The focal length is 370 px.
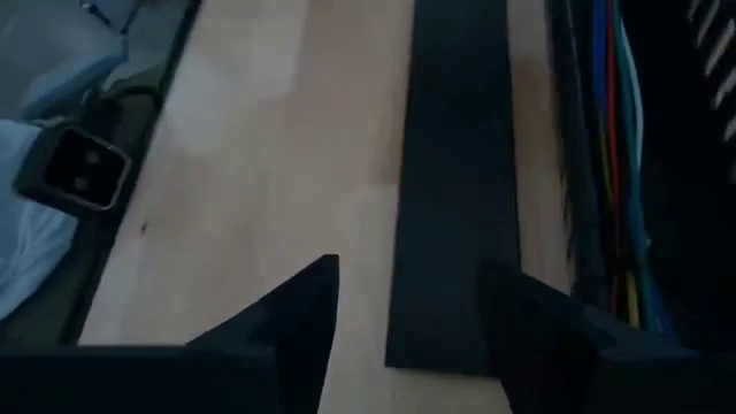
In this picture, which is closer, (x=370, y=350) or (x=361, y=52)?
(x=370, y=350)

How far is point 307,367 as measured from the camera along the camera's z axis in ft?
0.255

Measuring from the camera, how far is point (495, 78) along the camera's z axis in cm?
18.9

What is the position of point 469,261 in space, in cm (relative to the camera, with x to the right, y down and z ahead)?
(4.1, 2.2, 15.7)

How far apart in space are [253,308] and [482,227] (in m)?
0.114

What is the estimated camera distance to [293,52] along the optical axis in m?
0.262

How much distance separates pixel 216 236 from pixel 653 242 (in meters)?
0.215

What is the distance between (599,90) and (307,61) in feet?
0.576

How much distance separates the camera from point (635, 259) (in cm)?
13.8

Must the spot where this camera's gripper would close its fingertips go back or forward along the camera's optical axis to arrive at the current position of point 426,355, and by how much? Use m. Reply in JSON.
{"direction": "forward", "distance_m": 0.041}

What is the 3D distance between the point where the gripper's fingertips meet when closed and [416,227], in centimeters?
6.5

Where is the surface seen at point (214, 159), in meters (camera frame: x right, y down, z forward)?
(-0.106, -0.033, 0.251)

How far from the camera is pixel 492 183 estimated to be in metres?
0.167

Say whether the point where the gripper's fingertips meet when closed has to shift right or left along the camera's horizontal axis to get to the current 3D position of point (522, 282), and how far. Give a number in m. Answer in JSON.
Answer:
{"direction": "right", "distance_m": 0.024}

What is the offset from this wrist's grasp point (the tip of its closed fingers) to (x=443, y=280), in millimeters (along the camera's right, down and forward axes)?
(20, 12, 49)

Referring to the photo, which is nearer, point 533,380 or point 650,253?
point 533,380

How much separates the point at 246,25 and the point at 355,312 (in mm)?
251

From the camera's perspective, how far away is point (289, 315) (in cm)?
7.0

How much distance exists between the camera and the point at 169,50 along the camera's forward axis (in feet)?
1.072

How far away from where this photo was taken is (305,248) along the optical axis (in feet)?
0.642

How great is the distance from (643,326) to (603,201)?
48mm

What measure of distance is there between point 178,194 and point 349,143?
0.127 m

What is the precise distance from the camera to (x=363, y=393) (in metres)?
0.156

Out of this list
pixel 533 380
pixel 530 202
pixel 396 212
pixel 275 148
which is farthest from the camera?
pixel 275 148

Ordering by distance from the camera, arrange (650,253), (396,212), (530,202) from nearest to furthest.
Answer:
(650,253), (530,202), (396,212)

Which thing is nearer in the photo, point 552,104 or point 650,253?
point 650,253

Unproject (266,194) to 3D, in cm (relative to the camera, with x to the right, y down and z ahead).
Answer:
(-6.2, -0.8, 22.1)
